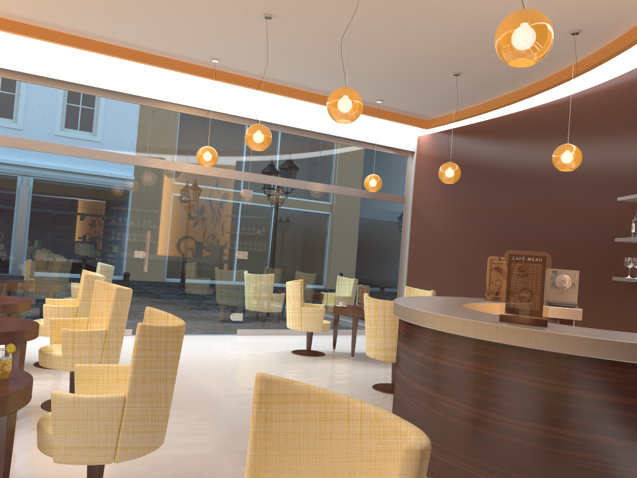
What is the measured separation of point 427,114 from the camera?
9699mm

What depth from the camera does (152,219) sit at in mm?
8223

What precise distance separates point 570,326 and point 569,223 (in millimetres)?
4474

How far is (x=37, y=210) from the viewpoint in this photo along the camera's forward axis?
294 inches

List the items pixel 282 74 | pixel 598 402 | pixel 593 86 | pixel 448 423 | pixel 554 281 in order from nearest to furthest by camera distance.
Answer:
1. pixel 598 402
2. pixel 448 423
3. pixel 554 281
4. pixel 593 86
5. pixel 282 74

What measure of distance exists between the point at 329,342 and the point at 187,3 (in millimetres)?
5392

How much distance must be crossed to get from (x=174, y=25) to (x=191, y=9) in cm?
60

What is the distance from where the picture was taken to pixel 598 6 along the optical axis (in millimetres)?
5331

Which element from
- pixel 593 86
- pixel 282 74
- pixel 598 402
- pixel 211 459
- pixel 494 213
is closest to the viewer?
pixel 598 402

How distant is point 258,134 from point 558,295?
3.41m

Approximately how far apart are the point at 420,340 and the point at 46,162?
6126mm

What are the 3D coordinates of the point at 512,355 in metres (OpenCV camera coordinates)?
(1.05, 0.63, 2.99)

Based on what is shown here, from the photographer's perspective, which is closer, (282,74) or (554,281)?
(554,281)

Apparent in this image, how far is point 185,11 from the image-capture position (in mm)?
6182

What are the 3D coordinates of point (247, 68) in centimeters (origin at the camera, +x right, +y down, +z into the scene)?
(-103, -246, 795)

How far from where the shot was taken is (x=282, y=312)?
9.29 metres

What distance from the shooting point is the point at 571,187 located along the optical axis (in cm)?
723

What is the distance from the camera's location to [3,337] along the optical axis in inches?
155

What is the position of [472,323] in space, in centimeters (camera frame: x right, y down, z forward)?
(87, 48, 312)

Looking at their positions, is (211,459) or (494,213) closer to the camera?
(211,459)

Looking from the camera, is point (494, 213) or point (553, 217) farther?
point (494, 213)

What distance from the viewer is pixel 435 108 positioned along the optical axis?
9.27 metres

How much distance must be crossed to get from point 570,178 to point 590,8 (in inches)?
97.3
